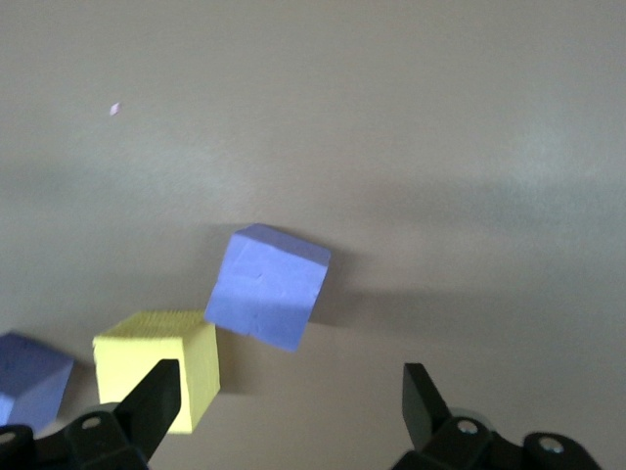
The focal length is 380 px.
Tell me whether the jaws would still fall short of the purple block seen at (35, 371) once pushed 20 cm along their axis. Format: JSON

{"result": false}

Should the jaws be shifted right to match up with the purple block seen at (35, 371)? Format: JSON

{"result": false}

